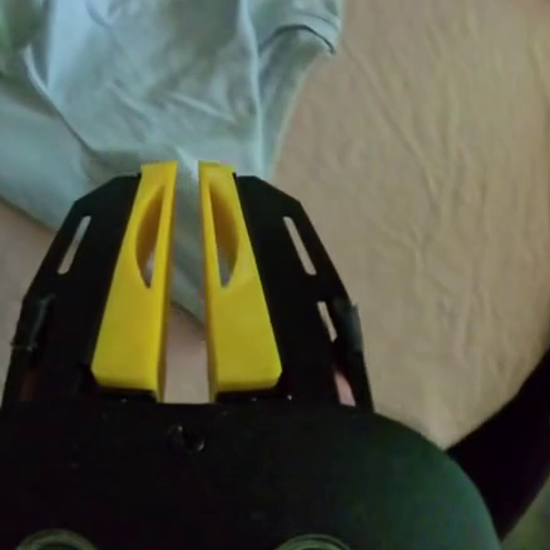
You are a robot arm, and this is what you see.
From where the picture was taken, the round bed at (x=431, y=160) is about 24 centimeters away.
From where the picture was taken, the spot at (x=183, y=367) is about 22 centimeters away.
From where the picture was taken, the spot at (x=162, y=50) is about 19 centimeters away.
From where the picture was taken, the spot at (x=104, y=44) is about 18 centimeters away.
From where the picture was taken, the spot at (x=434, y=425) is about 27 centimeters away.
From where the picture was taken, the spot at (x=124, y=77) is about 18 centimeters away.
